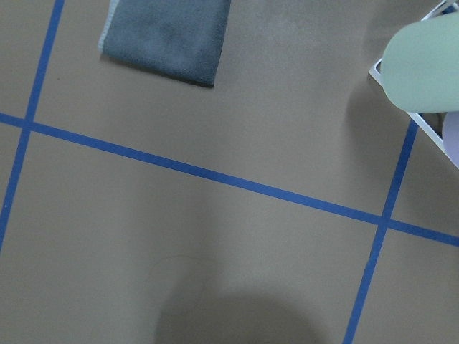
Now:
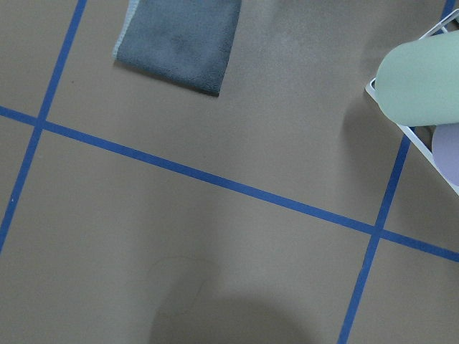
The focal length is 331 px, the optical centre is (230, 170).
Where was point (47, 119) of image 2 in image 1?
[35, 120]
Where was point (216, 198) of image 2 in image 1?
[216, 194]
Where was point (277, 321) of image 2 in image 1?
[284, 316]
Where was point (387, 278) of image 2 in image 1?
[395, 269]
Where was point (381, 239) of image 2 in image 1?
[388, 229]
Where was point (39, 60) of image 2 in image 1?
[22, 57]
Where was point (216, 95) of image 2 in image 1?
[211, 86]
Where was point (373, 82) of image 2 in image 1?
[378, 65]
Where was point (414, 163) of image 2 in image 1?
[423, 150]
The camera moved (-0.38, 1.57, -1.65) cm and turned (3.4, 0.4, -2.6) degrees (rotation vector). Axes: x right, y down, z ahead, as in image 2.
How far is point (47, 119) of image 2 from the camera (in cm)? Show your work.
Match in image 1: (35, 120)
Lens distortion: small
With the camera's turn undone = (35, 120) rotated by (-3.4, -0.4, 2.6) degrees = (35, 131)
Disparity in x = 35 - 47 = -12 px
Pixels from centre = 35 - 230 = -195 px
Depth = (focal length · move right - pixels from centre · move ahead) / disparity = (331 · (-0.38) - (-195) · (-1.65)) / (-12) = (-125.78 - 321.75) / (-12) = -447.53 / (-12) = 37.3 cm
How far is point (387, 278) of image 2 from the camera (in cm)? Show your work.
Match in image 1: (395, 269)
Lens distortion: small
With the camera's turn undone = (395, 269) rotated by (-3.4, -0.4, 2.6) degrees = (390, 298)
Disparity in y = 298 - 278 = 20 px
Pixels from centre = 298 - 170 = 128 px
Depth = (focal length · move down - pixels from centre · move ahead) / disparity = (331 · 1.57 - 128 · (-1.65)) / 20 = (519.67 - (-211.2)) / 20 = 730.87 / 20 = 36.5 cm
